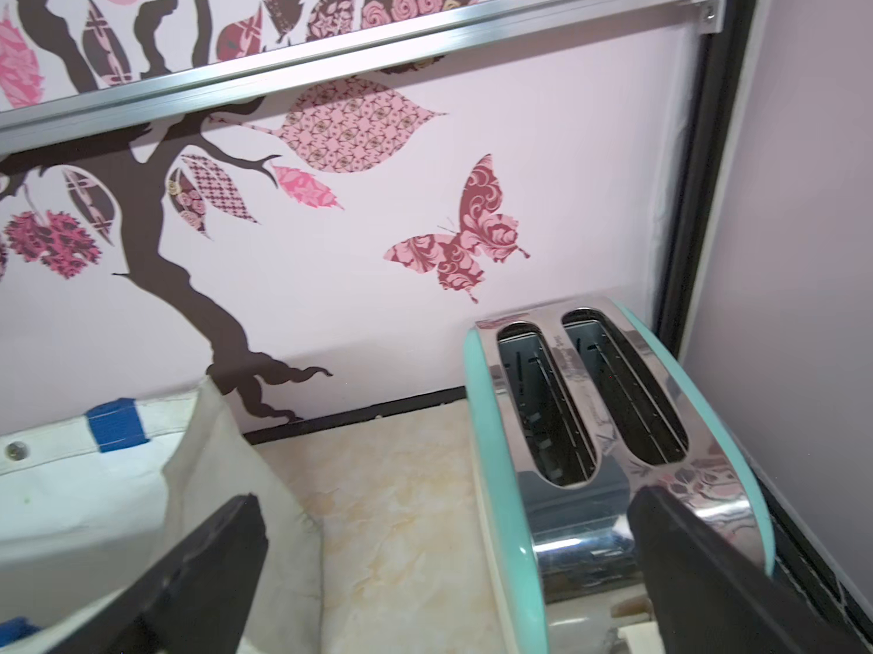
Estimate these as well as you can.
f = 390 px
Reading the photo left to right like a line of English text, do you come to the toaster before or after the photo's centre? After
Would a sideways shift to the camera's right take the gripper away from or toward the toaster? Toward
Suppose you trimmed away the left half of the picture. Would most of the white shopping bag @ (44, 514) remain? No
